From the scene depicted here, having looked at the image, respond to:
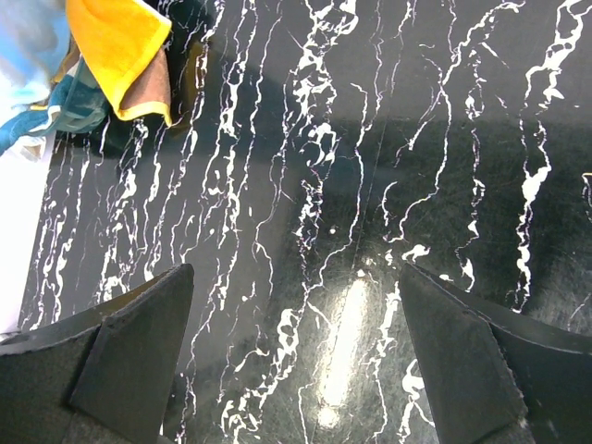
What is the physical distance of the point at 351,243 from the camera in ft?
1.116

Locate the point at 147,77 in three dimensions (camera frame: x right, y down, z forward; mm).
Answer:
(-194, -190, 458)

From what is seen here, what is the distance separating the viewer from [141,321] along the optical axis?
0.331 feet

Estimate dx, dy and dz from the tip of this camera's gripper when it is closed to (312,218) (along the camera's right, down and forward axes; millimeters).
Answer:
(14, -27, 214)

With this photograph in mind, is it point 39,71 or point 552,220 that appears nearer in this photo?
point 552,220

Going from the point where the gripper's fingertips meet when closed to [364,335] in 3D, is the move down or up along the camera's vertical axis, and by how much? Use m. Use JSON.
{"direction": "down", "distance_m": 0.079}

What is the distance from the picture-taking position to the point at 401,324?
31.1cm

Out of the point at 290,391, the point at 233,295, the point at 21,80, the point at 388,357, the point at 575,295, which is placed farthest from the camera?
the point at 21,80

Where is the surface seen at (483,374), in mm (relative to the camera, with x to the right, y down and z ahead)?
(43, 35, 84)

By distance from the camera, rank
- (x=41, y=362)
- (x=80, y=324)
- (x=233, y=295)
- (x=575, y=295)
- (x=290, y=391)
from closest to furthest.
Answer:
(x=41, y=362) < (x=80, y=324) < (x=575, y=295) < (x=290, y=391) < (x=233, y=295)

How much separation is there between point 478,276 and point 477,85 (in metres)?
0.157

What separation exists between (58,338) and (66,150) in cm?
65.3

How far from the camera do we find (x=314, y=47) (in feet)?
1.246

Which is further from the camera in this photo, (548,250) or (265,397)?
(265,397)

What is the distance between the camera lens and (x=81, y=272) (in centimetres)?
55.3

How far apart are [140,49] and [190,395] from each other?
1.419 feet

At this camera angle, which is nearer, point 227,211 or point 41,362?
point 41,362

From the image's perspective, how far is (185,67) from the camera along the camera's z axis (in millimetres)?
478

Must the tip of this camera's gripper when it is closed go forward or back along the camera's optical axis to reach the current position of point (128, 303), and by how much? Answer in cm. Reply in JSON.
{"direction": "back", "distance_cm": 4.9}

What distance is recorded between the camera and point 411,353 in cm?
30.5

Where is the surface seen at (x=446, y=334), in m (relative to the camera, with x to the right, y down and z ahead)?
(0.042, 0.031, 0.104)

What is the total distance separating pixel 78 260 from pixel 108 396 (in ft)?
1.849

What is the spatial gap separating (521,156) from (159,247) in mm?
411

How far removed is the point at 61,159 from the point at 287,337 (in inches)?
20.40

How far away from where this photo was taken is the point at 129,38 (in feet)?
1.482

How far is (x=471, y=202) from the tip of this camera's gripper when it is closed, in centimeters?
20.4

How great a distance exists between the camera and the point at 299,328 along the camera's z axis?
1.178 ft
